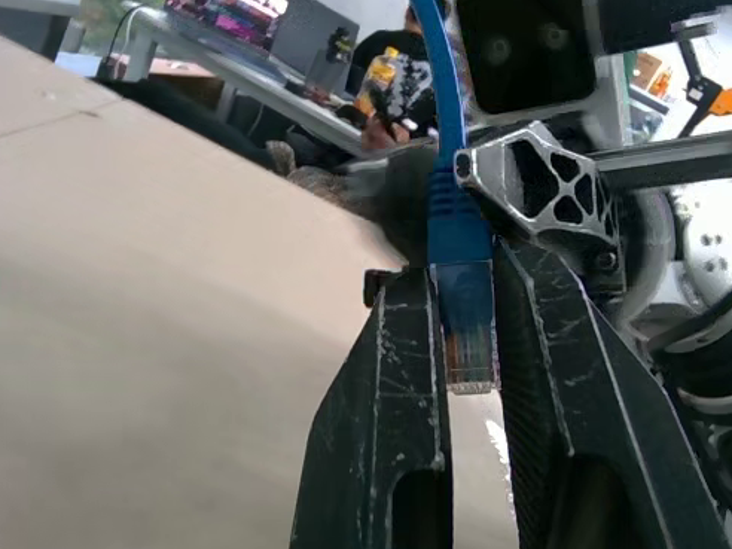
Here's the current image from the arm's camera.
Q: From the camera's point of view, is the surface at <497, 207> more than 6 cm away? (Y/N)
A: Y
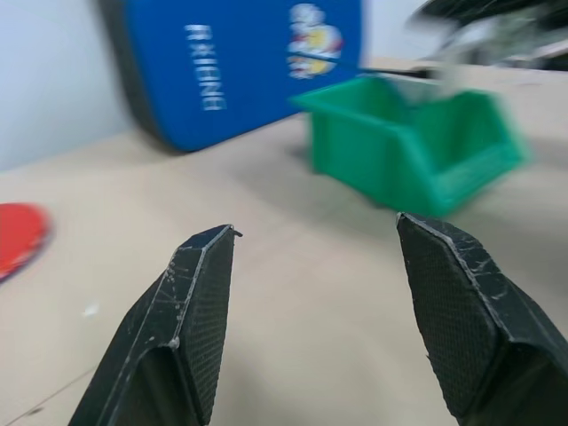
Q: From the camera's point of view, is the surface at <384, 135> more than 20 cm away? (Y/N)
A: Y
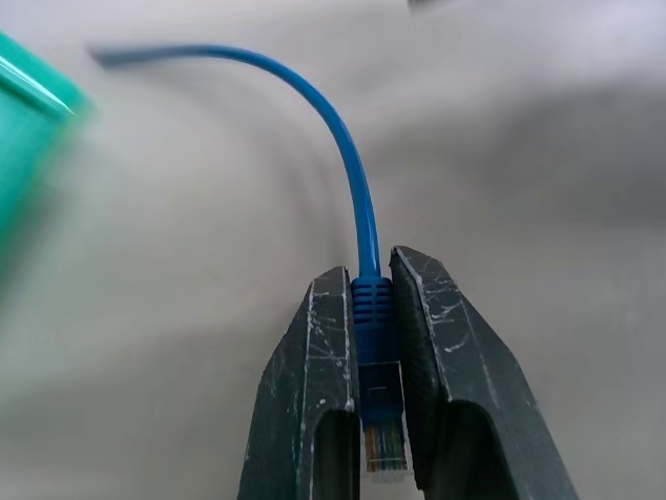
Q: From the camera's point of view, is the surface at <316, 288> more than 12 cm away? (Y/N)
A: N
